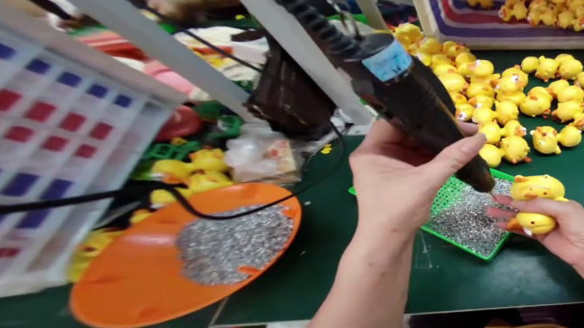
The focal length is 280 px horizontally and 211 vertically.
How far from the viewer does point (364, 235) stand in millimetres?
218

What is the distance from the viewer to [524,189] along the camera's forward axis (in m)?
0.235

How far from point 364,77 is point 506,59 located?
0.730m

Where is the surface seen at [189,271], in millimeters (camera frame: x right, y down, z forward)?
(-116, 189, 563)

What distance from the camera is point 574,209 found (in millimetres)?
190

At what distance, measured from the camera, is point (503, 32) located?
2.203 feet

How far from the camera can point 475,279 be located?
0.312m

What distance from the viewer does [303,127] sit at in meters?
0.589

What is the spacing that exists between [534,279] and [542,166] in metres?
0.230

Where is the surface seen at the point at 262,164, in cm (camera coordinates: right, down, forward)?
(-4.7, 0.1, 59.4)

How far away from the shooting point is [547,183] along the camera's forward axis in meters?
0.222

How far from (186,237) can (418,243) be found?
1.086ft

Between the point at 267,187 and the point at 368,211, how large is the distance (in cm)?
38.3

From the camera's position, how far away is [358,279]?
0.230m

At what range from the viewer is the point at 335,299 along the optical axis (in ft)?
0.824

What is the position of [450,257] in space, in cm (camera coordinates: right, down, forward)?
(15.7, 16.5, 34.9)
